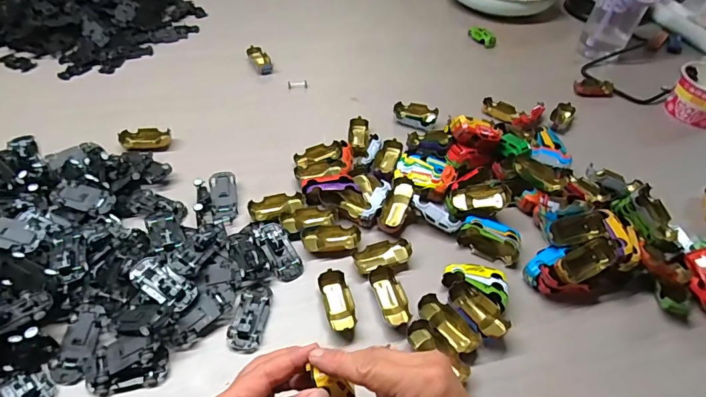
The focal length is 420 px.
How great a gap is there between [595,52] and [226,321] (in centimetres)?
79.9

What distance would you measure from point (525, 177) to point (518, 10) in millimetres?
494

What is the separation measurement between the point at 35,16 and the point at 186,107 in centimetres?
29.5

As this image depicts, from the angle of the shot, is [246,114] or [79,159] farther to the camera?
[246,114]

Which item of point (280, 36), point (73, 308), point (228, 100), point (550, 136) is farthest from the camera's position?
point (280, 36)

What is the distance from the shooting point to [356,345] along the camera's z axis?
1.281 feet

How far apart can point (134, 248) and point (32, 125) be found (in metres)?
0.307

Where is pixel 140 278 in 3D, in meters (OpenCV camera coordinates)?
(-0.199, 0.074, 0.389)

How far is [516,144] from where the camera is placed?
0.522m

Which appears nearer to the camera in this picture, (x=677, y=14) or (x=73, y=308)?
(x=73, y=308)

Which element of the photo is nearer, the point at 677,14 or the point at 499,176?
the point at 499,176

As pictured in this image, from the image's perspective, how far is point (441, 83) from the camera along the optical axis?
2.362ft

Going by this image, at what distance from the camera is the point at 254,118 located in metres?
0.620

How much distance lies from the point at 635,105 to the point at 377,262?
0.534 m

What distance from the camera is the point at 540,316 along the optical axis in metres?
0.422

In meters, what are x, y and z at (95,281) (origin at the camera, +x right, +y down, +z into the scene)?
(-0.247, 0.080, 0.399)

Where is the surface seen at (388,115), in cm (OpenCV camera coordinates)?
(5.3, -12.4, 62.1)

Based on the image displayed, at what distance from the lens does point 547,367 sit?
386mm

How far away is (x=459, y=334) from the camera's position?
40.0 cm

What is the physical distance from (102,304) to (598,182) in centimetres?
55.8

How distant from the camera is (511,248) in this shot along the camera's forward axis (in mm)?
460

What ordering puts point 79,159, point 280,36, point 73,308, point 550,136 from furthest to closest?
point 280,36 > point 550,136 > point 79,159 > point 73,308

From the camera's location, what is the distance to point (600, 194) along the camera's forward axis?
51.7 centimetres
